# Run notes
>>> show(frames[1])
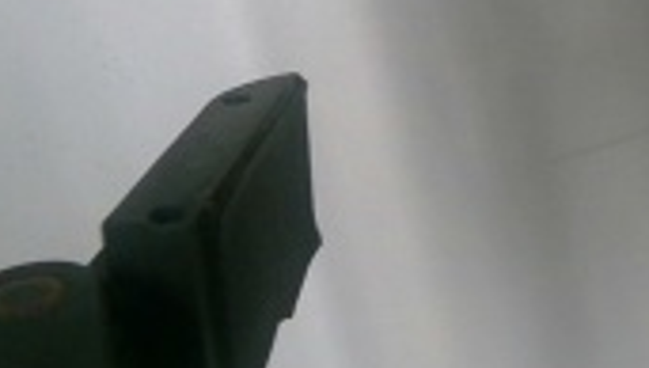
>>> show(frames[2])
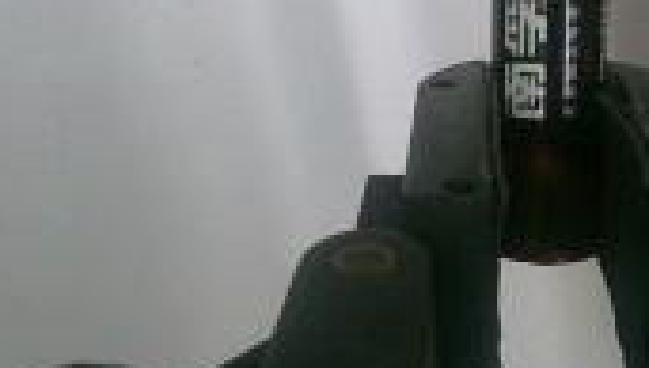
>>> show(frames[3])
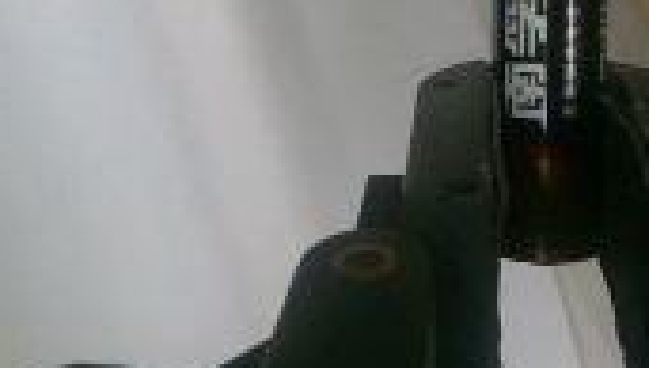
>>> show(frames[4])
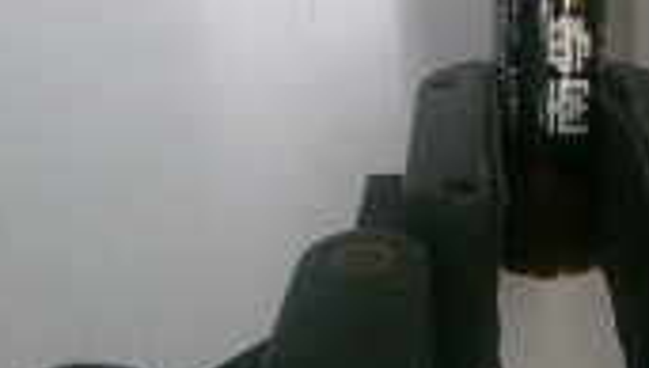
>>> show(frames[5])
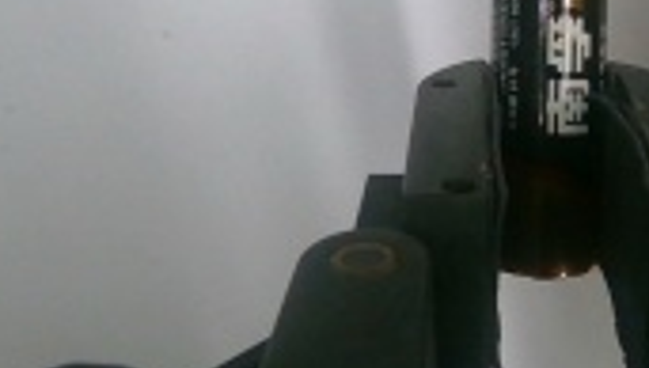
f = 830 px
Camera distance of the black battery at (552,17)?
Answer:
That's 7.6 centimetres.
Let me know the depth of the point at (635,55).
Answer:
Depth: 15.1 centimetres.
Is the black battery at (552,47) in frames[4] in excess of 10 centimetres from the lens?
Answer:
no
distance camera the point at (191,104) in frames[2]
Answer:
I'd say 19.7 centimetres.
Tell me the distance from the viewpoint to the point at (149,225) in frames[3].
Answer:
Roughly 32.4 centimetres from the viewpoint.
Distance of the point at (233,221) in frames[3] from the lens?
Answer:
Depth: 32.3 centimetres.
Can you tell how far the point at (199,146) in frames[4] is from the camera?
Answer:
About 13.1 centimetres from the camera.
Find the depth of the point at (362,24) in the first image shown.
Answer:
I'd say 26.7 centimetres.
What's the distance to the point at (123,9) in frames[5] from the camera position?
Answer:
It's roughly 16.2 centimetres from the lens.
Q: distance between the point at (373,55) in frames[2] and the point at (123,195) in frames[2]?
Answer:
Around 6.7 centimetres, point to point.
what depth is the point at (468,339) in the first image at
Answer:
The point at (468,339) in the first image sits about 29.1 centimetres away.
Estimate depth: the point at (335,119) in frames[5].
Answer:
16.2 centimetres, roughly.
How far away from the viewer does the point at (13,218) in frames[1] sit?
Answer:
The point at (13,218) in frames[1] sits about 28.1 centimetres away.
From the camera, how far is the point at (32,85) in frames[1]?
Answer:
Approximately 27.2 centimetres.
